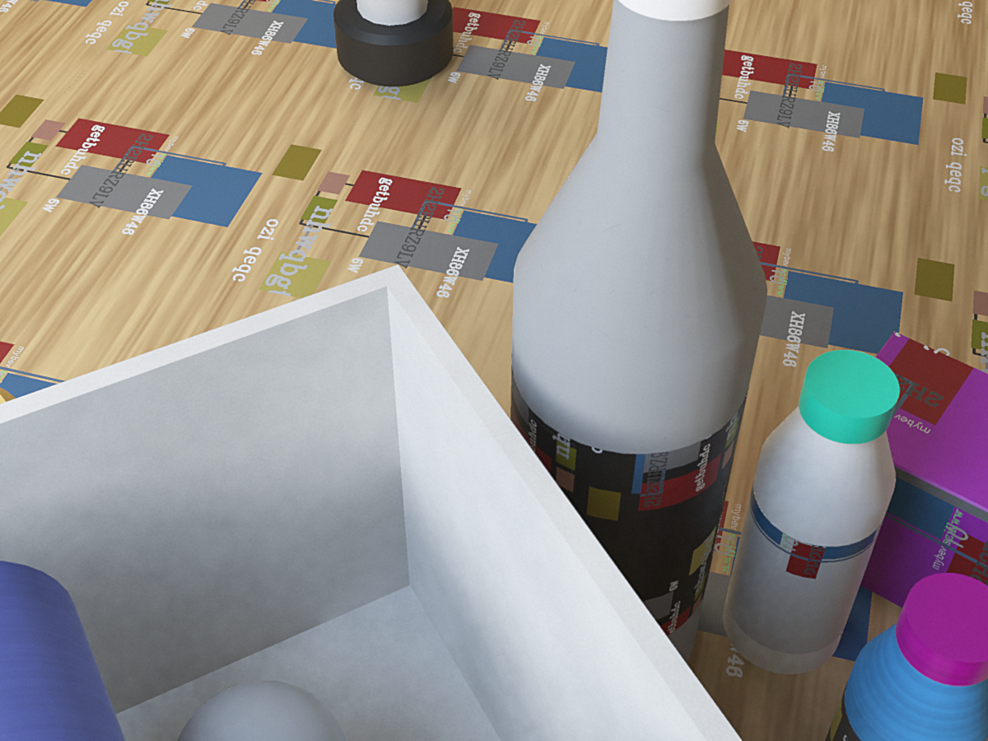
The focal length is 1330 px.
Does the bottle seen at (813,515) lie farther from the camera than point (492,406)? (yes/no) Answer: yes
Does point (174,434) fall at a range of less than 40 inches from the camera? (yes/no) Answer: yes
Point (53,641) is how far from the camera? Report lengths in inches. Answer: Point (53,641) sits about 14.7 inches away.
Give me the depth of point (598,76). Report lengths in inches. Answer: Its depth is about 31.2 inches.
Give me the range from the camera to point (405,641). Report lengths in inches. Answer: I'd estimate 20.6 inches.
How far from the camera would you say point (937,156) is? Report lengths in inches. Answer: About 29.1 inches from the camera.
